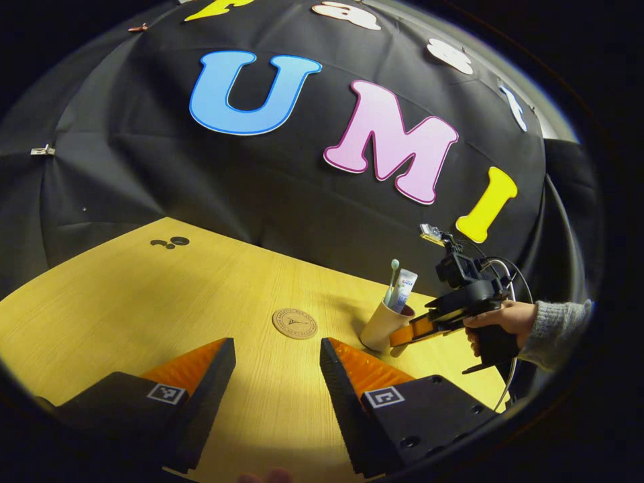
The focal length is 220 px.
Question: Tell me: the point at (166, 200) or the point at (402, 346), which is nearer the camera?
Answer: the point at (402, 346)

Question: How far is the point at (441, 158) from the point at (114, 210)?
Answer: 1007 mm

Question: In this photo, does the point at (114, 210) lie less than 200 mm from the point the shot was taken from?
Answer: no

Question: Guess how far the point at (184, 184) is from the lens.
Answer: 489 mm

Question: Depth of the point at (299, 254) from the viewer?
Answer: 652 mm

